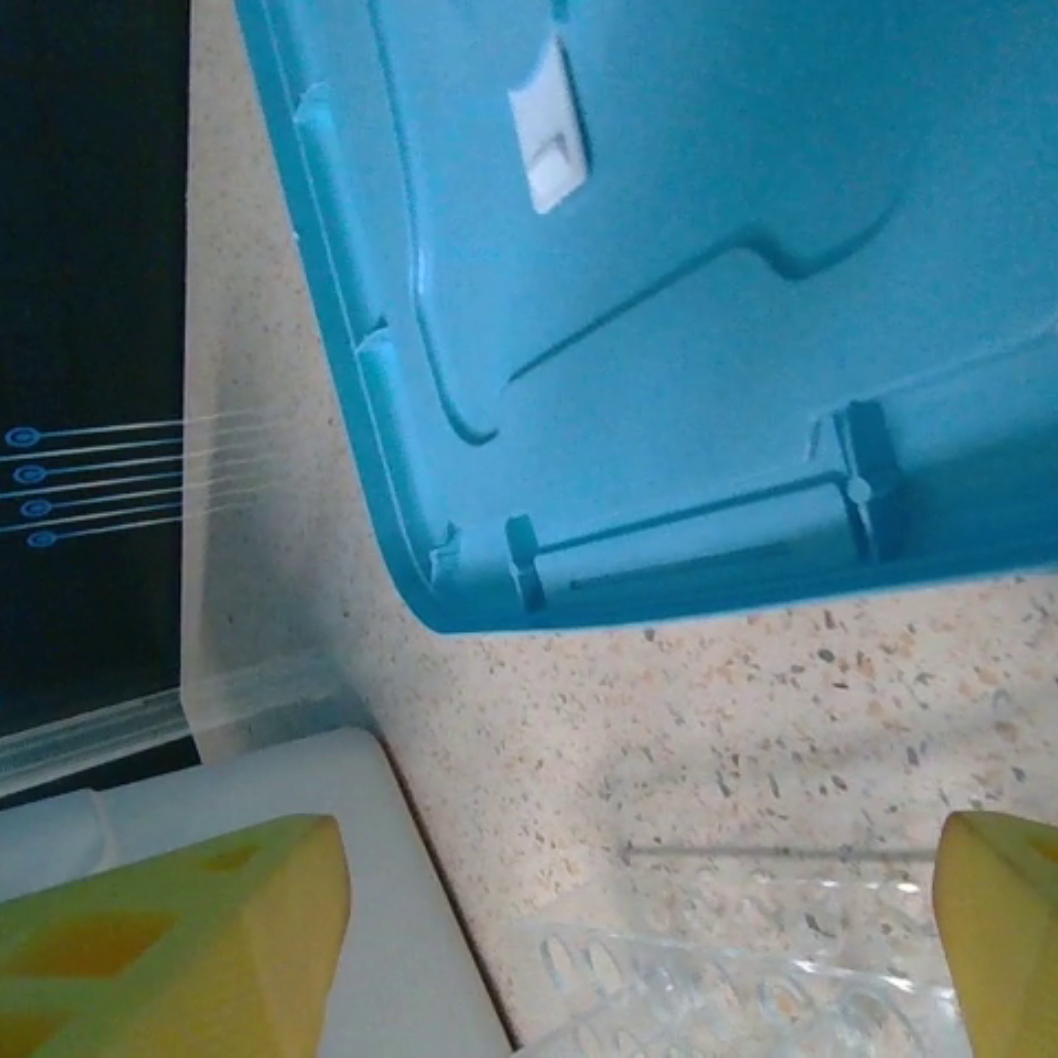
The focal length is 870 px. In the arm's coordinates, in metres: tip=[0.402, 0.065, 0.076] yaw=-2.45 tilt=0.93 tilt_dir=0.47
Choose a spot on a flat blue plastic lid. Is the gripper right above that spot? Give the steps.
Flat blue plastic lid: at (801, 289)
Spot straight below the gripper: (974, 690)
Error right in the image ≈ -0.031 m
Error up in the image ≈ 0.058 m
Image right, in the arm's axes = (cos(yaw), sin(yaw)) = (cos(-2.45), sin(-2.45)) = (-0.770, -0.638)
Image up, in the arm's axes = (-sin(yaw), cos(yaw)) = (0.638, -0.770)
Move = error right * image right + error up * image up = -0.031 * (-0.770, -0.638) + 0.058 * (0.638, -0.770) = (0.061, -0.025) m
Target = tip + move = (0.402, 0.065) + (0.061, -0.025) = (0.463, 0.040) m
Distance to move = sqrt(0.061^2 + (-0.025)^2) = 0.066 m
Lined up (within 0.02 m)? 0.066 >= 0.02, so no
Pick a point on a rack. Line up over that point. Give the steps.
Rack: at (713, 970)
Spot straight below the gripper: (974, 690)
Error right in the image ≈ -0.058 m
Error up in the image ≈ -0.096 m
Image right, in the arm's axes = (cos(yaw), sin(yaw)) = (cos(-2.45), sin(-2.45)) = (-0.770, -0.638)
Image up, in the arm's axes = (-sin(yaw), cos(yaw)) = (0.638, -0.770)
Move = error right * image right + error up * image up = -0.058 * (-0.770, -0.638) + (-0.096) * (0.638, -0.770) = (-0.017, 0.111) m
Target = tip + move = (0.402, 0.065) + (-0.017, 0.111) = (0.385, 0.176) m
Distance to move = sqrt((-0.017)^2 + 0.111^2) = 0.112 m
Already lined up (within 0.02 m)? 0.112 >= 0.02, so no
